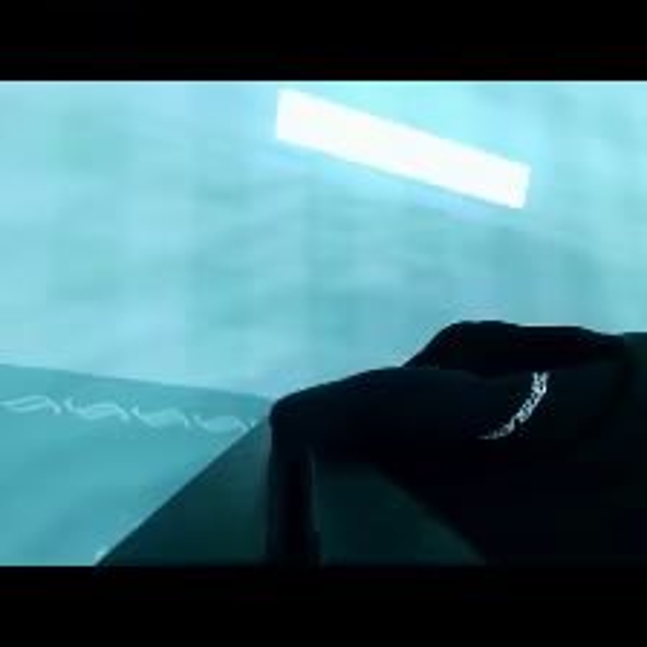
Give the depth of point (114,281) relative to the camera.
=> About 389mm.
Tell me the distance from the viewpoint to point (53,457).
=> It's 345mm away.
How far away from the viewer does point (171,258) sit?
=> It's about 410mm away.
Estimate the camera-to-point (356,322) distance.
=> Looks like 455mm.
